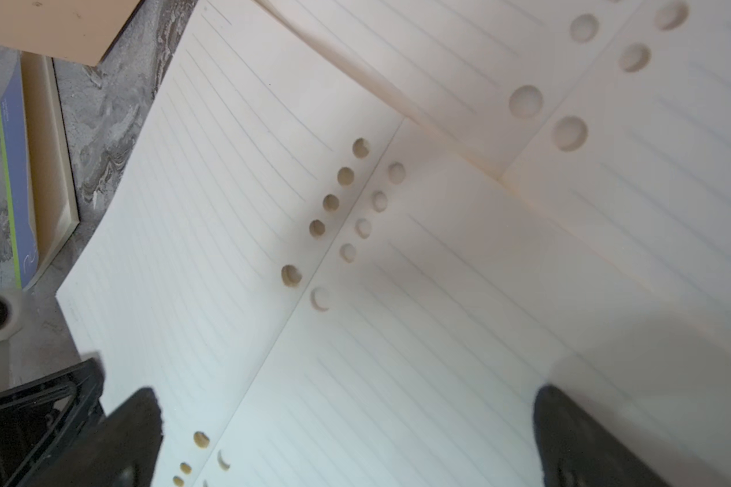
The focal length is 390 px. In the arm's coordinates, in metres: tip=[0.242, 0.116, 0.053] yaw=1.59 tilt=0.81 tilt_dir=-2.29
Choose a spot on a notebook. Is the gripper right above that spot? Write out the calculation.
Notebook: at (622, 212)
Where the gripper would land: (407, 376)
Gap right in the image ≈ 0.053 m
Gap up in the image ≈ 0.046 m
Image right, in the arm's axes = (cos(yaw), sin(yaw)) = (cos(1.59), sin(1.59)) = (-0.019, 1.000)
Image up, in the arm's axes = (-sin(yaw), cos(yaw)) = (-1.000, -0.019)
Move = gap right · image right + gap up · image up = 0.053 · (-0.019, 1.000) + 0.046 · (-1.000, -0.019) = (-0.047, 0.052) m
New position = tip + move = (0.242, 0.116) + (-0.047, 0.052) = (0.195, 0.168) m
Distance to move = √((-0.047)² + 0.052²) = 0.070 m
Lined up (within 0.02 m)? 0.070 ≥ 0.02, so no
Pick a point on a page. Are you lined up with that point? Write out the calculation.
Page: at (263, 138)
Where the gripper would land: (407, 376)
Gap right in the image ≈ -0.062 m
Gap up in the image ≈ 0.072 m
Image right, in the arm's axes = (cos(yaw), sin(yaw)) = (cos(1.59), sin(1.59)) = (-0.019, 1.000)
Image up, in the arm's axes = (-sin(yaw), cos(yaw)) = (-1.000, -0.019)
Move = gap right · image right + gap up · image up = -0.062 · (-0.019, 1.000) + 0.072 · (-1.000, -0.019) = (-0.071, -0.063) m
New position = tip + move = (0.242, 0.116) + (-0.071, -0.063) = (0.171, 0.053) m
Distance to move = √((-0.071)² + (-0.063)²) = 0.095 m
Lined up (within 0.02 m)? 0.095 ≥ 0.02, so no
